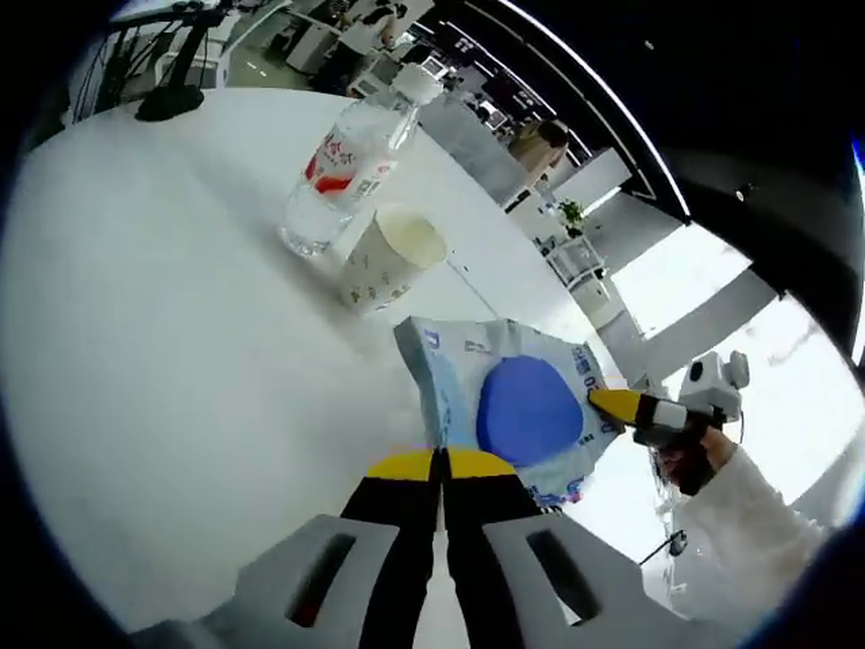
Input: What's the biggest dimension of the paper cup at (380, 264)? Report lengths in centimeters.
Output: 9.7 cm
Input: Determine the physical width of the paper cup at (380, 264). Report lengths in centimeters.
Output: 5.3 cm
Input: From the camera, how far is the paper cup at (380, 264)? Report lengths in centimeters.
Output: 19.4 cm
